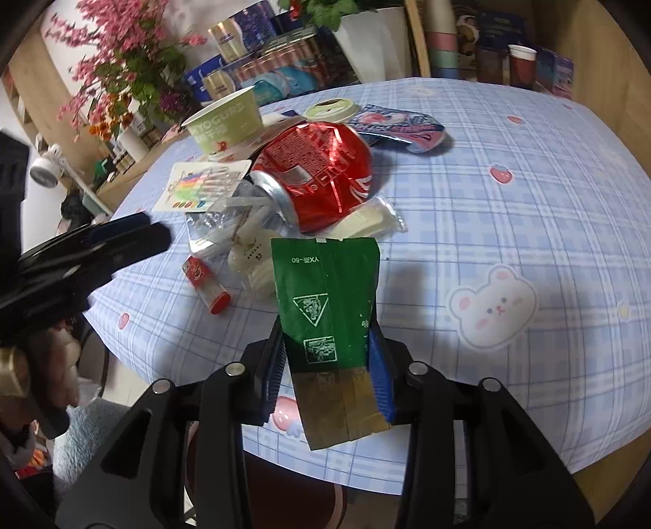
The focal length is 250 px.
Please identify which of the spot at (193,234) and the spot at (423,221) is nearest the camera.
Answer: spot at (423,221)
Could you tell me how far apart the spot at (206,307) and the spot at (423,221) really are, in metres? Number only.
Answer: 0.203
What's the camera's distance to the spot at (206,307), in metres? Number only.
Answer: 0.208
